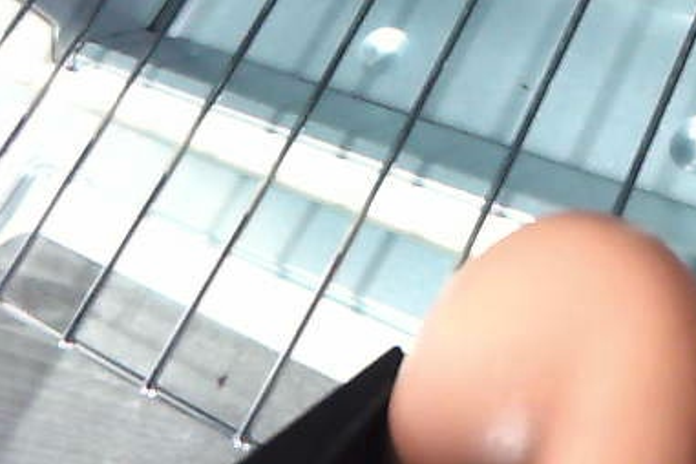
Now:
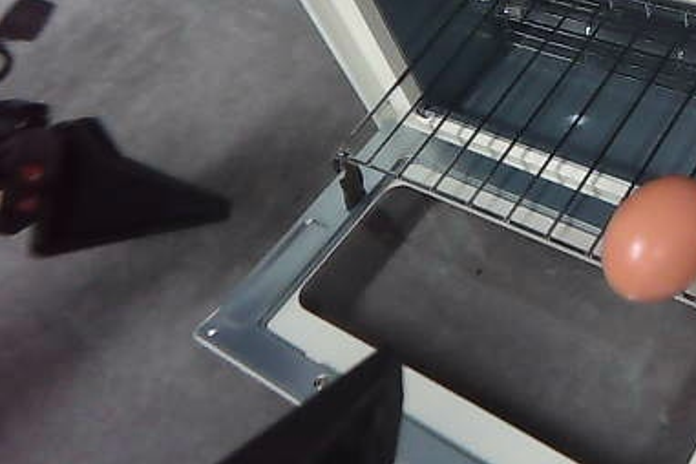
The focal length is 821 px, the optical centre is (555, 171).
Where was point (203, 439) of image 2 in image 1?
out of view
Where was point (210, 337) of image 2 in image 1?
out of view
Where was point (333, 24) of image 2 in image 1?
out of view
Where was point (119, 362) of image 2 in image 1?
out of view
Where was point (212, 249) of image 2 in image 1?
out of view
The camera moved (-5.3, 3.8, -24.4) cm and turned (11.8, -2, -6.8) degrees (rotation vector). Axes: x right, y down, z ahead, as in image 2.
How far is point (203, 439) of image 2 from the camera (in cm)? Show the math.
Match in image 1: out of view, so can't triangulate
Depth by eye ≈ 43.6 cm
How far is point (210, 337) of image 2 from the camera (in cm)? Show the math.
Match in image 1: out of view, so can't triangulate
Depth by eye ≈ 47.0 cm
